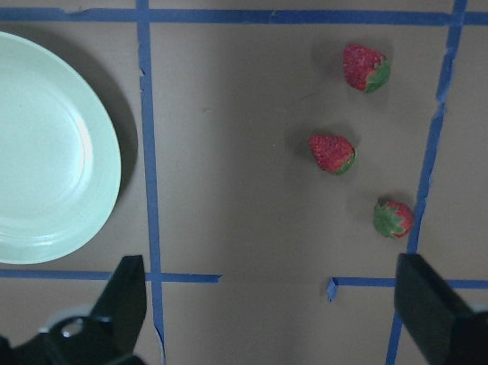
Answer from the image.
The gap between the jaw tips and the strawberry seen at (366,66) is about 19.5 centimeters.
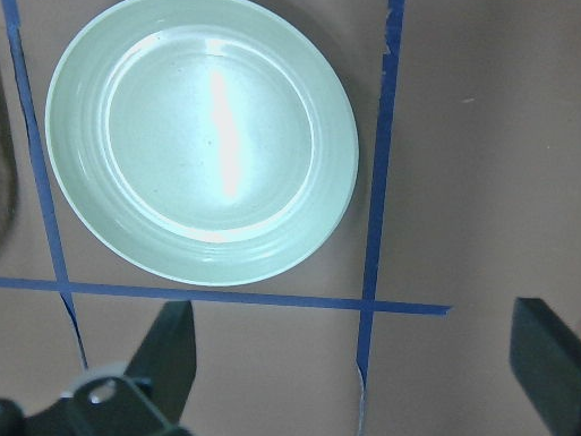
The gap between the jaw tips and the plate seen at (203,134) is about 21.8 centimeters.
